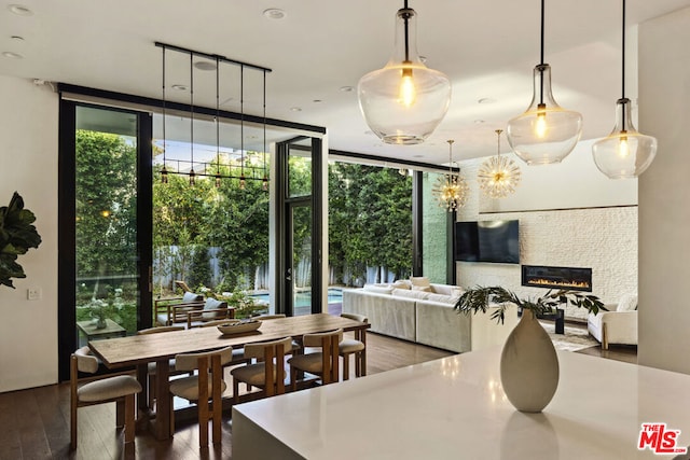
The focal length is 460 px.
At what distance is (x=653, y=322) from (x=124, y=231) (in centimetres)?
512

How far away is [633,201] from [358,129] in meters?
4.70

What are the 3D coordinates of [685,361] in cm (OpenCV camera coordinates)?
(229, 89, 309)

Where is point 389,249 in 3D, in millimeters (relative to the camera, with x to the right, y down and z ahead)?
(1255, 544, 12875)

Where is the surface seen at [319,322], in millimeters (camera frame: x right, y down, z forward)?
(-251, 920, 4555)

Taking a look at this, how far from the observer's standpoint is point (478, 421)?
1.55m

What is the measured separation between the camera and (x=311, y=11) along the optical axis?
321 centimetres

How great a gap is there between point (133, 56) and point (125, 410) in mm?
2932

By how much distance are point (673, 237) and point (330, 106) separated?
3853mm

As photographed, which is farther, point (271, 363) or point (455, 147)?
point (455, 147)

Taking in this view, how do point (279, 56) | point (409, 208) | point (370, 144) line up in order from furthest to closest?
point (409, 208) > point (370, 144) > point (279, 56)

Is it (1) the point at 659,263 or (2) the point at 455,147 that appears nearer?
(1) the point at 659,263

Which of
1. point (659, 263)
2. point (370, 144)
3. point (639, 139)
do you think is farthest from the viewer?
point (370, 144)

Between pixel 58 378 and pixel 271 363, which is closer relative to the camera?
pixel 271 363

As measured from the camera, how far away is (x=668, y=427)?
151 cm

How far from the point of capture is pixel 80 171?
4.98 meters

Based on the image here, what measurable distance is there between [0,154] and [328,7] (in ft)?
12.0

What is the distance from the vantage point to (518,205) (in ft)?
30.6

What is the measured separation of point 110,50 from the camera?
389 centimetres

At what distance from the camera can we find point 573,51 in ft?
13.0

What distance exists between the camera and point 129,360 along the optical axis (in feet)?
10.2

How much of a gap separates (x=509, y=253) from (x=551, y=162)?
764cm

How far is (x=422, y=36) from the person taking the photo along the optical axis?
363 centimetres
